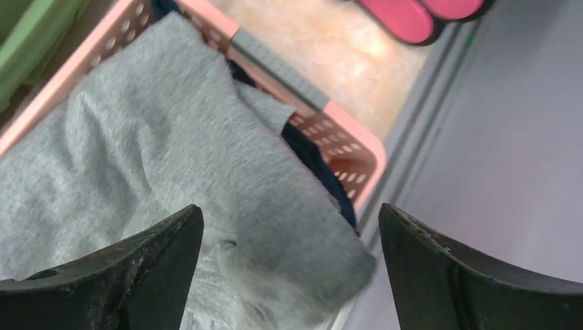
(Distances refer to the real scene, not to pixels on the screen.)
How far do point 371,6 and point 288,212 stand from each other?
0.249 meters

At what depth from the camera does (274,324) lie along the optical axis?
0.531 ft

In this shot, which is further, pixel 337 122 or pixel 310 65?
pixel 310 65

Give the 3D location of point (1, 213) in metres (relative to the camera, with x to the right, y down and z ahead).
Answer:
(-0.164, 0.027, 0.190)

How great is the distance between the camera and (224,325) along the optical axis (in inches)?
9.31

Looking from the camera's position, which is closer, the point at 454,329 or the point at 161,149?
the point at 454,329

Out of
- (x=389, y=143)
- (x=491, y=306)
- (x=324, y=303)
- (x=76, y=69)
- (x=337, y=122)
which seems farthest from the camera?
(x=389, y=143)

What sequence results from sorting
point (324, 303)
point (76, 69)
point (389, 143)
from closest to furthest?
point (324, 303) < point (76, 69) < point (389, 143)

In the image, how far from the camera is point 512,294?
5.9cm

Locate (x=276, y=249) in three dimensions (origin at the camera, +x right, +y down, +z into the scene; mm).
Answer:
(-7, 41, 162)

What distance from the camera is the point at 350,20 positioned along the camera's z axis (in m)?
0.332

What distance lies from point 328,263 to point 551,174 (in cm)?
21.3

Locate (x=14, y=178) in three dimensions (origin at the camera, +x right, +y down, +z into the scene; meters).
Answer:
(-0.158, 0.007, 0.192)

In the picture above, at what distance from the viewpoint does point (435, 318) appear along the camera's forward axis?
0.303 feet

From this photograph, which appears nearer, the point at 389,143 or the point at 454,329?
the point at 454,329

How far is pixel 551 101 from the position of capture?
28.1 centimetres

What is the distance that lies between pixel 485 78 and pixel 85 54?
0.390m

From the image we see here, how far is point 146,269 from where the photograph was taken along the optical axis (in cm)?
9.5

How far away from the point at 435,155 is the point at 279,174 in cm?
27.3

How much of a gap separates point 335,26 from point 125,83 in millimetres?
212

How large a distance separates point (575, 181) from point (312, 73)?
9.04 inches

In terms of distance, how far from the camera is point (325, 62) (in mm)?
327

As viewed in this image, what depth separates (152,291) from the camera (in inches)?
3.92
